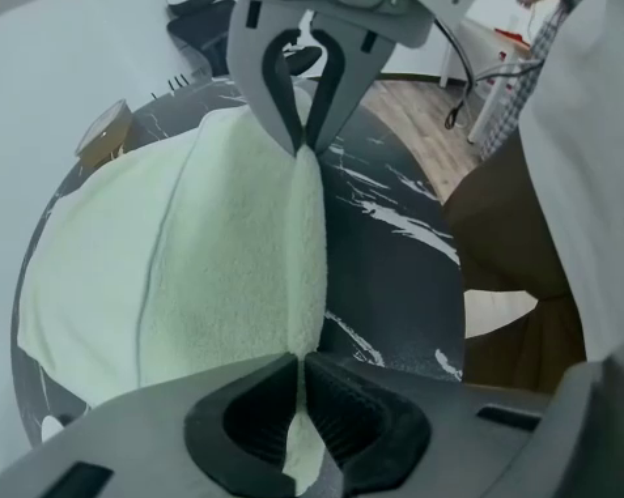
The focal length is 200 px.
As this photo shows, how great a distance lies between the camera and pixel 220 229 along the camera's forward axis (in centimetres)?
14.5

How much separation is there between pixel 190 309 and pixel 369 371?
0.127 metres

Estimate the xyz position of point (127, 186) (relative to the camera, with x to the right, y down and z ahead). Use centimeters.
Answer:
(-21.8, -7.9, 17.4)

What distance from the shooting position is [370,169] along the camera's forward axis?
0.535 ft

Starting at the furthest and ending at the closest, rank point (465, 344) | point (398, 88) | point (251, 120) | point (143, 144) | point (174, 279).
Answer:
point (398, 88)
point (143, 144)
point (251, 120)
point (174, 279)
point (465, 344)

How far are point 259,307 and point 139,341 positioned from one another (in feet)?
0.367

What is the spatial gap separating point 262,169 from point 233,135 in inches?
2.57

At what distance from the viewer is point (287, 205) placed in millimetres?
149

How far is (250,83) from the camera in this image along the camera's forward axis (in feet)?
0.336

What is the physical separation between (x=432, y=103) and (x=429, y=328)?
2.050 meters

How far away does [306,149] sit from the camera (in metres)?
0.148

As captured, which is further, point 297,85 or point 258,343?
point 297,85

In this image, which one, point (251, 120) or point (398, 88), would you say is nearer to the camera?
point (251, 120)

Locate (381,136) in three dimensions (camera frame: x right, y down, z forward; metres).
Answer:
(0.070, -0.112, 0.180)

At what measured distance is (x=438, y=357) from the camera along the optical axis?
0.104 meters

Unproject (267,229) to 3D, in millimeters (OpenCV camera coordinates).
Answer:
(-33, -15, 143)

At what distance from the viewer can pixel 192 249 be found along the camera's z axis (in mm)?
141

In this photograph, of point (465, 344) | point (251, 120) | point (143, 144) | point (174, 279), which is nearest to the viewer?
point (465, 344)

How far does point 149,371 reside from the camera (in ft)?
0.359

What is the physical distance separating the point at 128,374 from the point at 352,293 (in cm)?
19.6

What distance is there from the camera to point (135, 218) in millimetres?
155

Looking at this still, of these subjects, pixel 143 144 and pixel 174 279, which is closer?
pixel 174 279
